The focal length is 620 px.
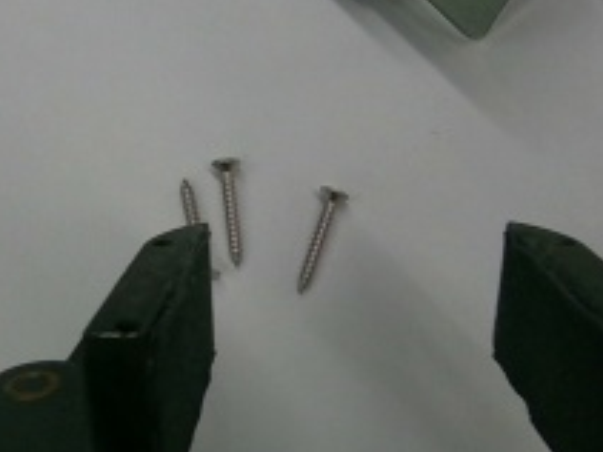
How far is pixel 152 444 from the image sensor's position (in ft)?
0.238

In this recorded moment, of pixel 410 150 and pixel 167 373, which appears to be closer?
pixel 167 373

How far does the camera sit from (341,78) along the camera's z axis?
0.498ft

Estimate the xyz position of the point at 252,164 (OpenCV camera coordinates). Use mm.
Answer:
(-11, -14, 146)

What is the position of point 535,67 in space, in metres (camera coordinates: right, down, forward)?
(0.058, -0.039, 0.154)

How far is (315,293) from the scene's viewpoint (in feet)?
0.461

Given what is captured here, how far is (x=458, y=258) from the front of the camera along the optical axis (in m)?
0.143

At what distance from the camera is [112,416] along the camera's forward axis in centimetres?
7.2

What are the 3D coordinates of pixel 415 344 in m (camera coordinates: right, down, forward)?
(0.026, 0.027, 0.139)

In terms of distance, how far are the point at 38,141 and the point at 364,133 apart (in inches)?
3.03

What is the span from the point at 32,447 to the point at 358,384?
88mm

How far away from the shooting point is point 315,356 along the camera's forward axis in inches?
5.41

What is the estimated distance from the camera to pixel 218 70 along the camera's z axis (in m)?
0.151

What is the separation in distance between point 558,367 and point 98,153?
4.35 inches

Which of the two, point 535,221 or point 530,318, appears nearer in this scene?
point 530,318

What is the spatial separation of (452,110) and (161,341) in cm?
10.3

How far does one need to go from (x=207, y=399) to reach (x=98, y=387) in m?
0.066

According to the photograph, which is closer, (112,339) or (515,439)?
(112,339)

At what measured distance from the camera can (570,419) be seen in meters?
0.076

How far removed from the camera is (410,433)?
135 mm
